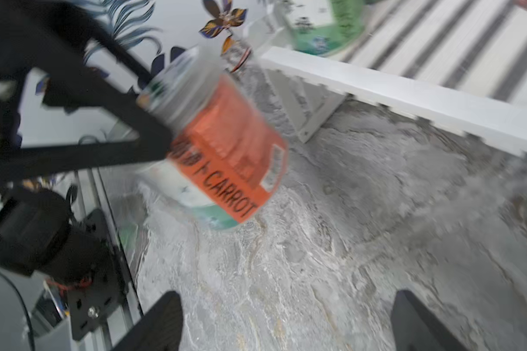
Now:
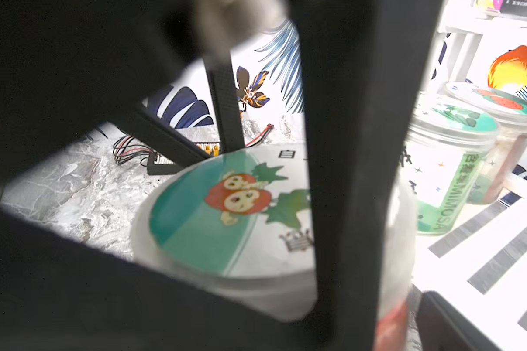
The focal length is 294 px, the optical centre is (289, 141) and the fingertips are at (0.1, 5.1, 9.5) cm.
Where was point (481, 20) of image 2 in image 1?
out of view
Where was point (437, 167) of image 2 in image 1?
out of view
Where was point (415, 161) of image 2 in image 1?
[294, 1]
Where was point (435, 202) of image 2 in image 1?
[328, 21]
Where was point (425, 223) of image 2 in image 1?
[333, 42]
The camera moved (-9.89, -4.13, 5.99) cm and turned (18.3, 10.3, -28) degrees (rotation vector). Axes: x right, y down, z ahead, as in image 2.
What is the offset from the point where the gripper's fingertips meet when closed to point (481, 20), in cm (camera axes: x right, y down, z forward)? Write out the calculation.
In image 1: out of view, so can't triangulate
Estimated depth: about 23.4 cm
Right of the camera: about 15.4 cm
Down from the camera: about -9.1 cm
From the fingertips = (right, down, depth) - fingertips = (15.4, -9.1, 23.4) - (0.1, 5.1, 9.5) = (15.3, -14.2, 13.9) cm
Between the fingers? no
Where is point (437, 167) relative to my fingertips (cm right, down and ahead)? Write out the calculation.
In image 1: out of view, so can't triangulate
Estimated depth: about 20.6 cm
Right of the camera = (x - centre x) * depth / focal length = (437 - 289) * 20.6 / 294 = 10.4 cm
Down from the camera = (y - centre y) * depth / focal length = (167 - 141) * 20.6 / 294 = 1.8 cm
From the fingertips = (right, down, depth) - fingertips = (10.4, 1.8, 20.6) - (0.1, 5.1, 9.5) = (10.3, -3.3, 11.1) cm
Between the fingers? no
